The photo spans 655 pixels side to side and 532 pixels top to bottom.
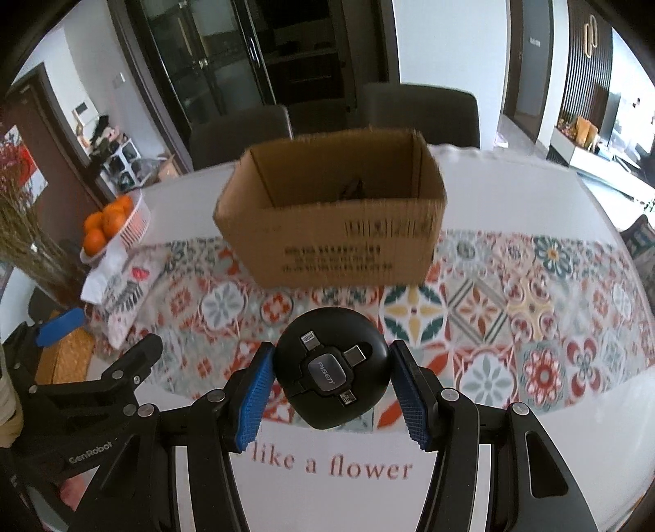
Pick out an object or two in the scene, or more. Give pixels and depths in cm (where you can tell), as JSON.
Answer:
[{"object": "table", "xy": [512, 184], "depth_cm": 41.6}, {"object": "box floor", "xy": [354, 186], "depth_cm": 32.9}, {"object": "round black cable reel", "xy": [330, 375]}]

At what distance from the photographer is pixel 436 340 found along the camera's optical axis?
28.5 cm

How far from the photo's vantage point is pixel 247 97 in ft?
3.942

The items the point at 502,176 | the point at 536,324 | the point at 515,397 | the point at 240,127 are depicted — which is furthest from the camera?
the point at 240,127

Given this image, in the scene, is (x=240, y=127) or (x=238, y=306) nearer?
(x=238, y=306)

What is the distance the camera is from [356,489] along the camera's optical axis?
0.673ft

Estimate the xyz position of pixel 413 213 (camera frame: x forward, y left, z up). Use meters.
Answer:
(0.212, -0.073, 0.061)

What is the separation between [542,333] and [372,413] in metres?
0.259

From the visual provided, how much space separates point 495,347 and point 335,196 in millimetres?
319

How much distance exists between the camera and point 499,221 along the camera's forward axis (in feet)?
1.205

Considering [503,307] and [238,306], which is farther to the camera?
[238,306]

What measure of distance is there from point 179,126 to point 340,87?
2126 millimetres

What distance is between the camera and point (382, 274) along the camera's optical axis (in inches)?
12.00

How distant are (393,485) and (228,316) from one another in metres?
0.315

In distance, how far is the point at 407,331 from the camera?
0.298m

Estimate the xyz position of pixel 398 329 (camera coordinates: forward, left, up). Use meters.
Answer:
(0.301, -0.083, -0.059)

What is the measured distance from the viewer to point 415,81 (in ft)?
3.126

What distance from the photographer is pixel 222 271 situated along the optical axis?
39.8 cm
